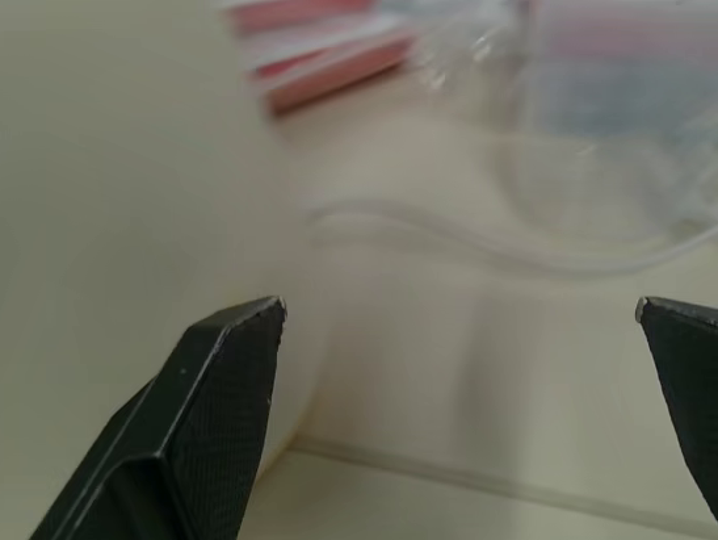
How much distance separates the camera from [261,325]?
0.298 feet

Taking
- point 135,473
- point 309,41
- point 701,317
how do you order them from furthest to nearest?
1. point 309,41
2. point 701,317
3. point 135,473

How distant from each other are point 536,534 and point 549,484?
16 millimetres

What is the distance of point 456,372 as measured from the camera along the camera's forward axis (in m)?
0.193

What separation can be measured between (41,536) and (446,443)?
141 millimetres

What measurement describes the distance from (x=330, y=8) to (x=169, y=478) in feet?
1.327

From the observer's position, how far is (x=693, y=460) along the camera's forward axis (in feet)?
0.265

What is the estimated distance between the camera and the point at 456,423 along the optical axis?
179 mm

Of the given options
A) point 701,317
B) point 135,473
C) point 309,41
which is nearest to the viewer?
point 135,473

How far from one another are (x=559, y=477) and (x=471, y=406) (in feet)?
0.120

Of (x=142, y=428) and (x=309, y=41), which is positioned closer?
(x=142, y=428)

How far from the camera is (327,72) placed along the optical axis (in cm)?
36.3

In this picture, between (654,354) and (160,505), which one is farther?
(654,354)

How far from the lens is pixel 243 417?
0.078 metres

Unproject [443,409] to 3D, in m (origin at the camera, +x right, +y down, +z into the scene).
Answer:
(0.030, 0.050, 0.183)

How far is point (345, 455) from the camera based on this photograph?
17.3 centimetres

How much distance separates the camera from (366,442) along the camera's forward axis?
0.578 feet

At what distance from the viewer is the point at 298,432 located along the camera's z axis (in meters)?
0.177

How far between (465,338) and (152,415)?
15.8 cm

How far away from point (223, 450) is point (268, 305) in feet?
0.102

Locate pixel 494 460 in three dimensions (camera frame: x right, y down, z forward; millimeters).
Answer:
(45, 64, 169)

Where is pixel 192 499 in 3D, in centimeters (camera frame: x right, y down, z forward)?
(-2.0, 2.8, 6.2)

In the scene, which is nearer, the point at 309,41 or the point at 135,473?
the point at 135,473
